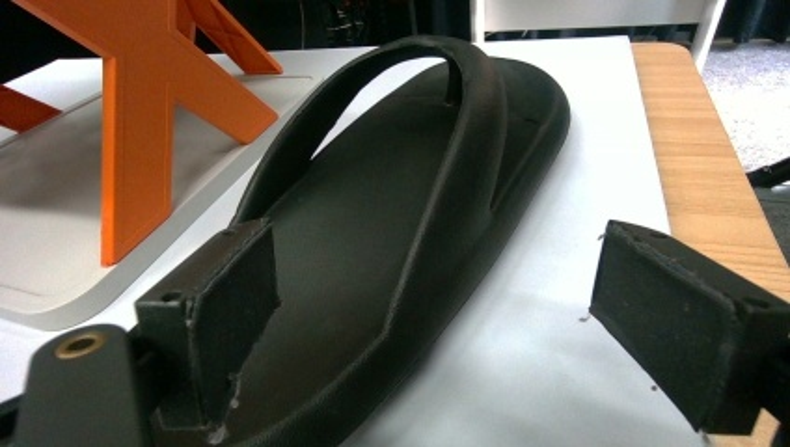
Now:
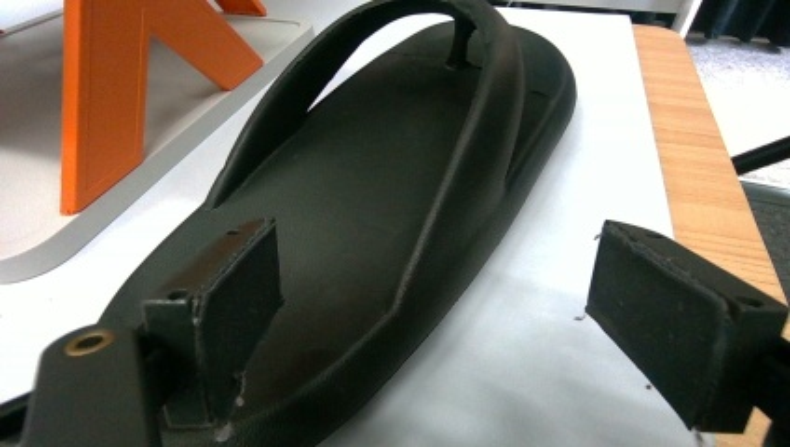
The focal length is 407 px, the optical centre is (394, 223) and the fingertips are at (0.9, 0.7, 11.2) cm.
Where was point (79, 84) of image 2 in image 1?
[115, 147]
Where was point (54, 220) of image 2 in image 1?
[96, 272]
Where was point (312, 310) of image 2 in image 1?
[309, 340]
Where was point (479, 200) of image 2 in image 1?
[463, 227]
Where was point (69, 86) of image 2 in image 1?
[107, 149]
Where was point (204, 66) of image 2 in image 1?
[223, 124]
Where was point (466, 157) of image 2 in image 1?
[447, 188]
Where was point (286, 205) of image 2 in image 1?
[291, 244]
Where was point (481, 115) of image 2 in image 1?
[459, 148]
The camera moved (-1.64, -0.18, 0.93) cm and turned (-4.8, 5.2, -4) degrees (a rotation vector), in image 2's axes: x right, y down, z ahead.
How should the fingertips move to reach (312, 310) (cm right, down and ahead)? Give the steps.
In image 1: (309, 340)
Lens distortion: small
Without the rotation = (309, 340) rotated by (4.8, -5.2, 4) degrees = (265, 299)
Disparity in x = 265 - 312 = -47 px
Pixels from centre = 265 - 394 = -129 px
Depth = (focal length × move right - pixels from centre × move ahead) / disparity = (407 × (-1.64) - (-129) × 0.93) / (-47) = (-667.48 - (-119.97)) / (-47) = -547.51 / (-47) = 11.6 cm
Right of the camera = (x - centre x) × depth / focal length = (312 - 394) × 11.6 / 407 = -2.3 cm
Down from the camera = (y - centre y) × depth / focal length = (310 - 223) × 11.6 / 407 = 2.5 cm
From the fingertips = (right, down, depth) - fingertips = (-2.3, 2.5, 11.6) - (0.9, 0.7, 11.2) = (-3.2, 1.8, 0.4) cm
Between the fingers? no
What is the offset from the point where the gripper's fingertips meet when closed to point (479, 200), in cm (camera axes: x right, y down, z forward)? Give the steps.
In image 1: (463, 227)
Lens distortion: small
Without the rotation = (463, 227) rotated by (4.8, -5.2, 4) degrees = (426, 196)
Disparity in x = 426 - 479 = -53 px
Pixels from centre = 426 - 394 = 32 px
Depth = (focal length × move right - pixels from centre × move ahead) / disparity = (407 × (-1.64) - 32 × 0.93) / (-53) = (-667.48 - 29.76) / (-53) = -697.24 / (-53) = 13.2 cm
Right of the camera = (x - centre x) × depth / focal length = (479 - 394) × 13.2 / 407 = 2.8 cm
Down from the camera = (y - centre y) × depth / focal length = (200 - 223) × 13.2 / 407 = -0.7 cm
From the fingertips = (right, down, depth) - fingertips = (2.8, -0.7, 13.2) - (0.9, 0.7, 11.2) = (1.9, -1.4, 2.0) cm
Between the fingers? no
